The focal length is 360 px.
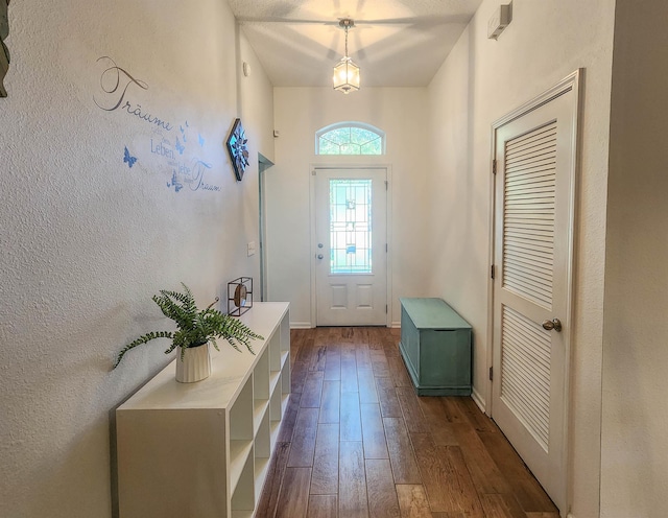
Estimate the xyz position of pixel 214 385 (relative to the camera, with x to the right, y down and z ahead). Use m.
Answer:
(-0.46, 0.48, 1.38)

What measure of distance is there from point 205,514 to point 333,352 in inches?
104

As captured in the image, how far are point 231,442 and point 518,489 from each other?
1486 millimetres

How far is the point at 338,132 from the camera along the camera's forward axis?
4570 millimetres

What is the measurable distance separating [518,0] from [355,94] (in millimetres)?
2507

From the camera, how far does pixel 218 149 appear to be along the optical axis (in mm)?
2389

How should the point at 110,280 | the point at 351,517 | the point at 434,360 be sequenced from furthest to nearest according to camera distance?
the point at 434,360
the point at 351,517
the point at 110,280

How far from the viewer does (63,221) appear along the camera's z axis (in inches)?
40.6

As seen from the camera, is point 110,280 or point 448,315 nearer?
point 110,280

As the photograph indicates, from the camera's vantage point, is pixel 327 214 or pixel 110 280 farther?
pixel 327 214

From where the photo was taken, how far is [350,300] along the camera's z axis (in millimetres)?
4691

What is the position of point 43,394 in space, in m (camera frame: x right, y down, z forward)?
(-0.78, 0.36, 0.97)

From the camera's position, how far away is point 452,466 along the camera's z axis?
206cm

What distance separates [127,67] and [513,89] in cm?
203

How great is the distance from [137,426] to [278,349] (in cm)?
132

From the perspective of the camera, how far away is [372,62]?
12.0 ft

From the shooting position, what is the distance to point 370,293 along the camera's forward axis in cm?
468

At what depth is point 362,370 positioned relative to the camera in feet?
11.1

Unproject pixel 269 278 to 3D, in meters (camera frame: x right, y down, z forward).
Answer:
(-0.82, 0.25, 4.64)

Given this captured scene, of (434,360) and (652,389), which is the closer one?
(652,389)

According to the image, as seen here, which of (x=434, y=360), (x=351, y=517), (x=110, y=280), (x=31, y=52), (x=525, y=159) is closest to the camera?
(x=31, y=52)

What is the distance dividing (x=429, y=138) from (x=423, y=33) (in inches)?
53.6

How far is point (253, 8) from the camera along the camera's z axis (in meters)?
2.71
